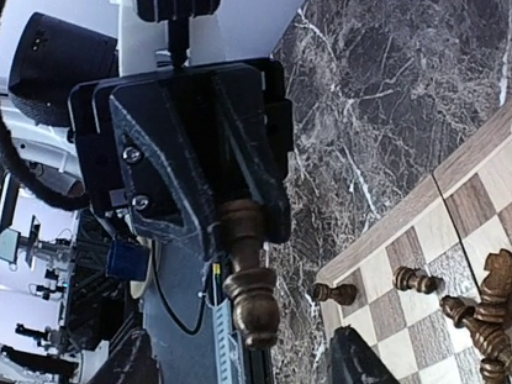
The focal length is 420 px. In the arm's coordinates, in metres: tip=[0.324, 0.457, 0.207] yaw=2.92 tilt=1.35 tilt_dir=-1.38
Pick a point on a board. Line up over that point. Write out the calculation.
Board: pixel (486, 201)
Where the gripper would land: (267, 350)
Error right in the picture ~ -0.009 m, after correcting for the viewing angle (in raw pixels, the point is right of the landing spot)
Error up in the picture ~ 0.084 m
Picture right, in the arm's axes = (cos(yaw), sin(yaw)) = (cos(2.92), sin(2.92)) = (-0.976, 0.220)
Picture up, in the arm's axes = (-sin(yaw), cos(yaw)) = (-0.220, -0.976)
Move = error right * picture right + error up * picture up = -0.009 * (-0.976, 0.220) + 0.084 * (-0.220, -0.976) = (-0.010, -0.084) m
Target = tip + move = (0.324, 0.457) + (-0.010, -0.084) = (0.314, 0.373) m
Distance to move = sqrt((-0.010)**2 + (-0.084)**2) = 0.085 m
Lined up already (within 0.02 m)? 0.085 >= 0.02, so no
